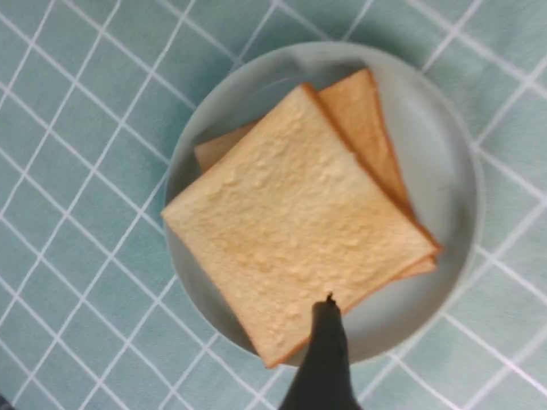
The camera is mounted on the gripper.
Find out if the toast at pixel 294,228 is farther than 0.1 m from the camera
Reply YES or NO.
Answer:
YES
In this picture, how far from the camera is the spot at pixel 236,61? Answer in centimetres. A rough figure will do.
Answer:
about 33 cm
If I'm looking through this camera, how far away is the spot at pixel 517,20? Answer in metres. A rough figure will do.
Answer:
about 0.28 m
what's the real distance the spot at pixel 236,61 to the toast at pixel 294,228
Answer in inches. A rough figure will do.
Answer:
about 5 in
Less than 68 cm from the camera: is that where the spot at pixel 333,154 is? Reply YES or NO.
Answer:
YES
